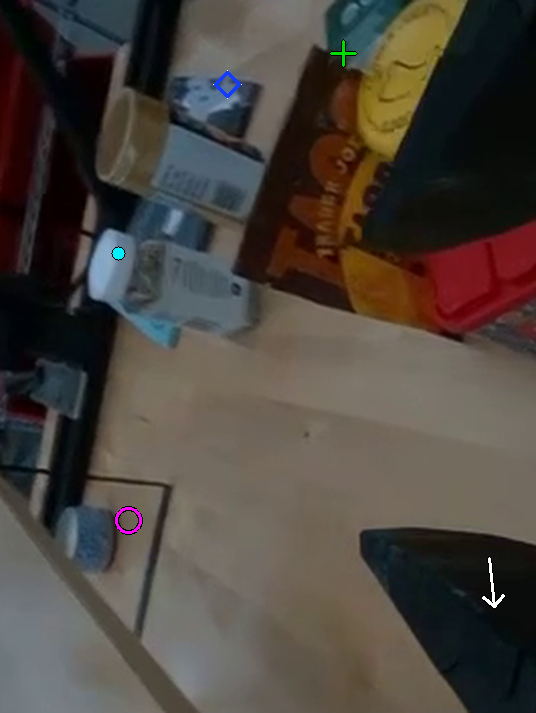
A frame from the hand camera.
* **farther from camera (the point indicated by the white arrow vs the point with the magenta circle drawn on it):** The point with the magenta circle drawn on it.
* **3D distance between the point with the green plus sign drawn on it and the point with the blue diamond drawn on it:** 18.9 centimetres.
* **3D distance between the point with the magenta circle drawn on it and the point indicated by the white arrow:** 54.7 centimetres.
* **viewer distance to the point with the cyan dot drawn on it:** 41.2 centimetres.
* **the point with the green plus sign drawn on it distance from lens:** 39.3 centimetres.
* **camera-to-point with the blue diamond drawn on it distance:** 56.0 centimetres.
